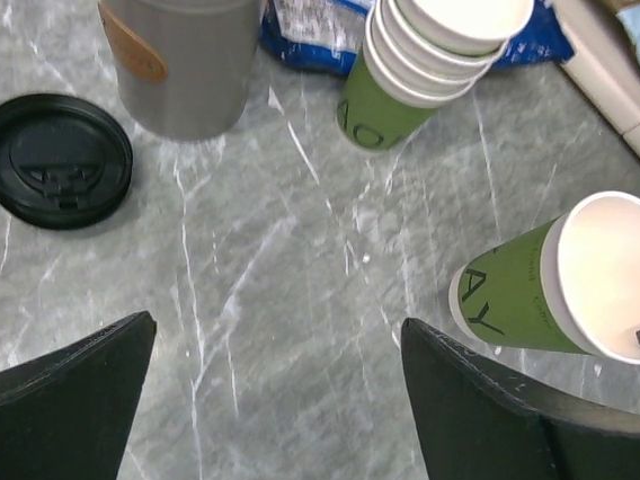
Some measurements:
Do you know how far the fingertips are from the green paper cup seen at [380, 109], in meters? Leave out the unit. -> 0.236
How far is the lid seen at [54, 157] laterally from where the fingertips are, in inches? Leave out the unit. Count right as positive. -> -6.3
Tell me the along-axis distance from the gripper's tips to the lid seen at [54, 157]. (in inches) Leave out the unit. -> 6.7
